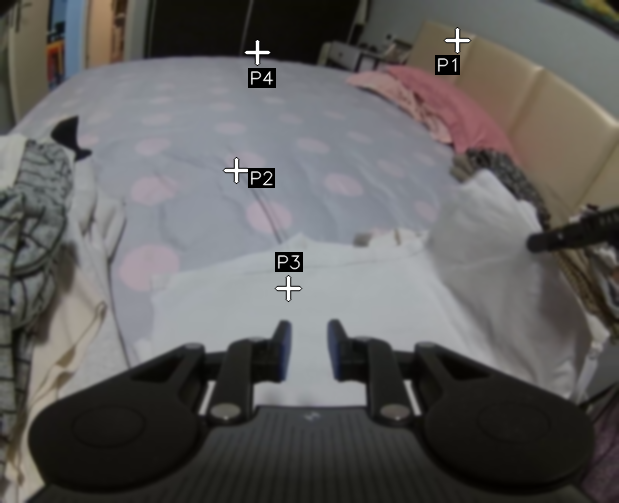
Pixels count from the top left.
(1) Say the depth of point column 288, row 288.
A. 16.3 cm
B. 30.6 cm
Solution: B.
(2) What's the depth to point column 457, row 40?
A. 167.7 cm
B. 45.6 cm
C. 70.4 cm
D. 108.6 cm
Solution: D.
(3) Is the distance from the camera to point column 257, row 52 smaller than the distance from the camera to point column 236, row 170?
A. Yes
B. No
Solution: B.
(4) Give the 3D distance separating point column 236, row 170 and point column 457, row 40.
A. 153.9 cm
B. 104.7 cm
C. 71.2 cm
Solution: A.
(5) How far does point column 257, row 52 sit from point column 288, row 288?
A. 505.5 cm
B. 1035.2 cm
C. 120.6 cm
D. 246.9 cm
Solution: D.
